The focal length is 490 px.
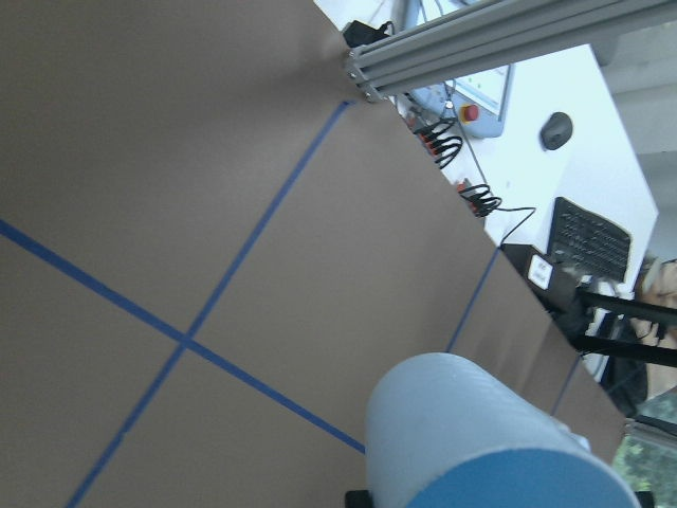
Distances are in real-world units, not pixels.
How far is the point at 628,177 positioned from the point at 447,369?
1494 mm

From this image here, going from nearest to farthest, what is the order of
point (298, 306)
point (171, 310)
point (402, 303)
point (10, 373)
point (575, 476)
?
1. point (575, 476)
2. point (10, 373)
3. point (171, 310)
4. point (298, 306)
5. point (402, 303)

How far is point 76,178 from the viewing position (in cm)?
43.7

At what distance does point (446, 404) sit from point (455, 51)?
431mm

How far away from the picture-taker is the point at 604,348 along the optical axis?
116.7 centimetres

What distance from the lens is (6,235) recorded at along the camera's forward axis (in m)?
0.407

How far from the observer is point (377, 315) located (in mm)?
682

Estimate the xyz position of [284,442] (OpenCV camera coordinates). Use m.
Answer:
(-0.066, 0.225, 0.595)

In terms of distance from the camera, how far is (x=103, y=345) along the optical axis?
1.508 feet

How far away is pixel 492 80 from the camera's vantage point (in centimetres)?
93.0

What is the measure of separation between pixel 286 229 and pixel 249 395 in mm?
195

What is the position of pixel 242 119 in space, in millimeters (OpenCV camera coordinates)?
(-105, -150, 535)

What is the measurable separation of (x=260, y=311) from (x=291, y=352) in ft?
0.227

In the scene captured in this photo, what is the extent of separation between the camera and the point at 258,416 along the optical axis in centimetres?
57.0

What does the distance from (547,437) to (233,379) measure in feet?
1.454

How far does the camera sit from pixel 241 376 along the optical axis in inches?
21.79

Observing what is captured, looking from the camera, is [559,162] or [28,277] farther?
[559,162]

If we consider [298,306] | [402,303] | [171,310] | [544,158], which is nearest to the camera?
[171,310]

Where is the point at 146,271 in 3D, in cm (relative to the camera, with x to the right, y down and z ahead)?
(-18.8, 1.4, 48.1)

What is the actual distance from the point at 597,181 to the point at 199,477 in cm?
120.9

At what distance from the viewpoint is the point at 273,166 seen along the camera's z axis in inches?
22.15

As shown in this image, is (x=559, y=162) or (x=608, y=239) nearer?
(x=559, y=162)
